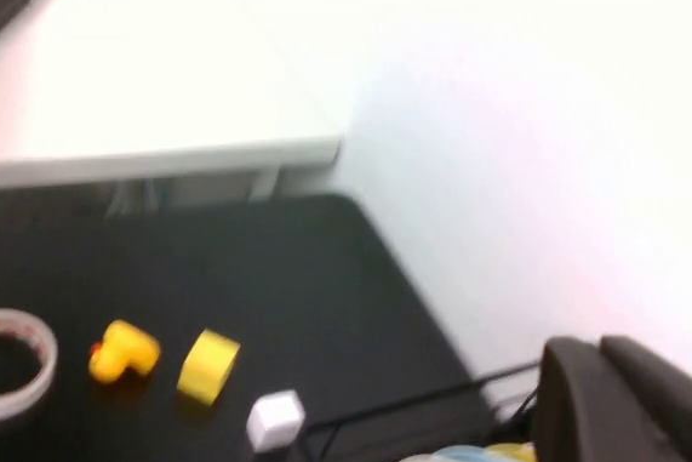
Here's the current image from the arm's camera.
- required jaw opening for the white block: 5cm
